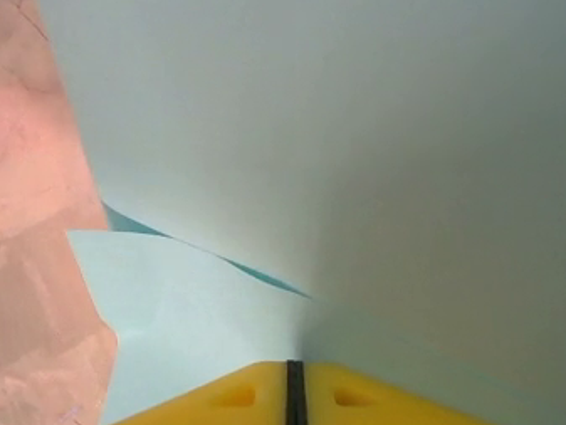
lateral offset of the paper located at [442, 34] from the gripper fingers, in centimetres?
1.2 centimetres to the right

